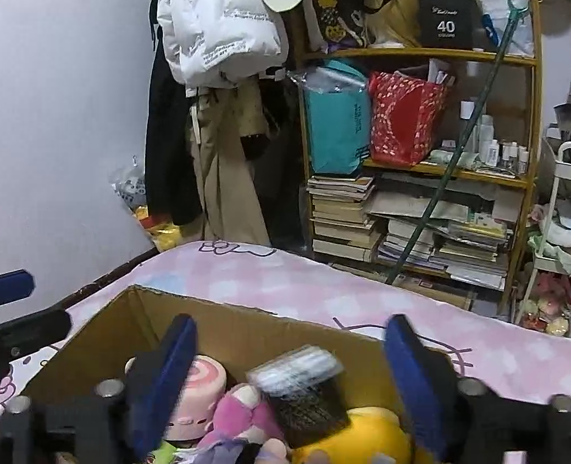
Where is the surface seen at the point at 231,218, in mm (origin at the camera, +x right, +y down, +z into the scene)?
(-186, -46, 1162)

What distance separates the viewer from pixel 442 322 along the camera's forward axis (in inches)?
13.68

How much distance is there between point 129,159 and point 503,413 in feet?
4.232

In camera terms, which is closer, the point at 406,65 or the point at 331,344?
the point at 331,344

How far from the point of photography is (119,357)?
0.833ft

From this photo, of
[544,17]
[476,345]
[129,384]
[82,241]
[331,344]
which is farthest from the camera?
[82,241]

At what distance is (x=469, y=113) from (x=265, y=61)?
0.563 m

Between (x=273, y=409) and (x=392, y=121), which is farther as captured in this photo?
(x=392, y=121)

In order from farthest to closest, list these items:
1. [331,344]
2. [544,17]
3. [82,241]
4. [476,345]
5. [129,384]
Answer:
[82,241] → [544,17] → [476,345] → [331,344] → [129,384]

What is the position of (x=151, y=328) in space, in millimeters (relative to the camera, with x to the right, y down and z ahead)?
(-120, 86, 279)

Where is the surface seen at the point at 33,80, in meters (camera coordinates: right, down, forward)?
(-0.824, -0.492, 0.795)

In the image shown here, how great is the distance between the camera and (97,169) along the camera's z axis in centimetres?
105.8

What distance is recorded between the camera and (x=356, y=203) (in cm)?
101.1

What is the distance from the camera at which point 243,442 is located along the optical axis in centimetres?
15.4

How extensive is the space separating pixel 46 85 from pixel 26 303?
0.755m

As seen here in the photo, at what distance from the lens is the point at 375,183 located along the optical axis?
39.89 inches

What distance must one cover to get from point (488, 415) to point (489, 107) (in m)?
1.087

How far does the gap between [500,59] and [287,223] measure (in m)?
0.866

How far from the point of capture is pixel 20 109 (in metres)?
0.792

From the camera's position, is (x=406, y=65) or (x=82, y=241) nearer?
(x=406, y=65)

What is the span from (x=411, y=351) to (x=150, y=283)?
1.501ft

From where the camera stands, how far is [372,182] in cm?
100.2

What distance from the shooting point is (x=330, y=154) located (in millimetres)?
956
